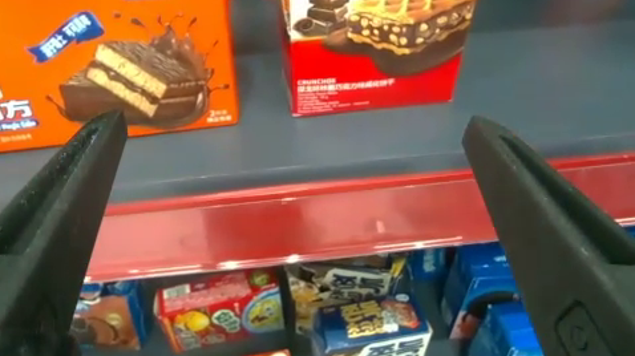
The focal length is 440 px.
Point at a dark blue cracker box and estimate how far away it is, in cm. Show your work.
Pixel: (371, 334)
Edge pixels: (311, 335), (429, 335)
Apparent size = 429 - 311 = 118 px
True size ~ 10.9 cm
Depth = focal length * true size / apparent size = 440 * 10.9 / 118 = 40.6 cm
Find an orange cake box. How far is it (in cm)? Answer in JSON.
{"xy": [23, 39], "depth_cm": 21.0}
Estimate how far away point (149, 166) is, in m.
0.231
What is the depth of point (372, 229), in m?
0.220
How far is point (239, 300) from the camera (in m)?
0.514
